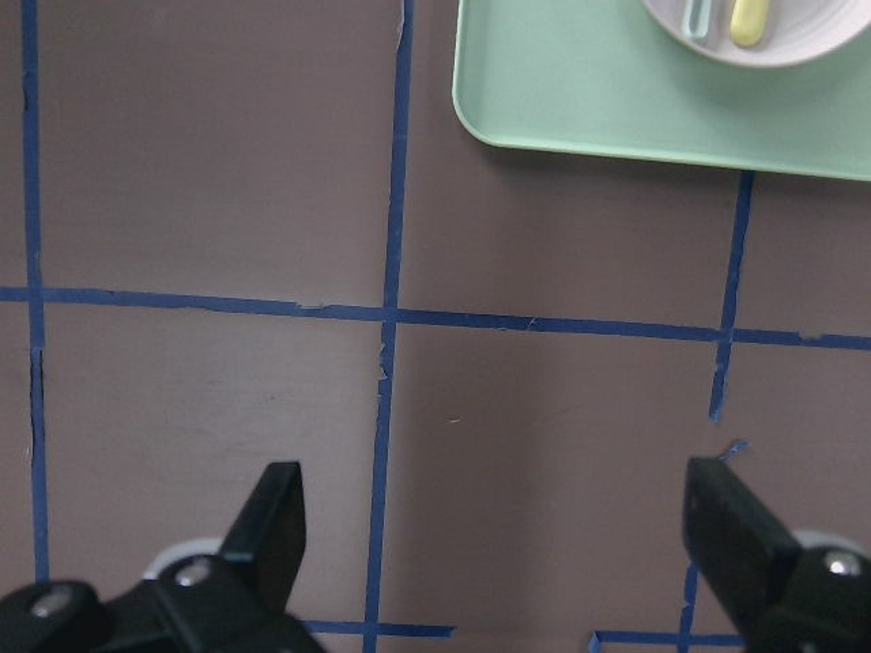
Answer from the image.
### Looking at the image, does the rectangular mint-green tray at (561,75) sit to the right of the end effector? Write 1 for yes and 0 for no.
1

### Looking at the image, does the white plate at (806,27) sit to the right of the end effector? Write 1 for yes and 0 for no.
1

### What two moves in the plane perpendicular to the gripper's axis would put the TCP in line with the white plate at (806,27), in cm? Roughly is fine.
22 to the right and 18 up

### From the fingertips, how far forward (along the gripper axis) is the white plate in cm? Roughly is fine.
30

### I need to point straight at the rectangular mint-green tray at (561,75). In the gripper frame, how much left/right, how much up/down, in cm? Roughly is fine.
6 to the right and 14 up

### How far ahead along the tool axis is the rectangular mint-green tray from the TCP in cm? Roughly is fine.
30

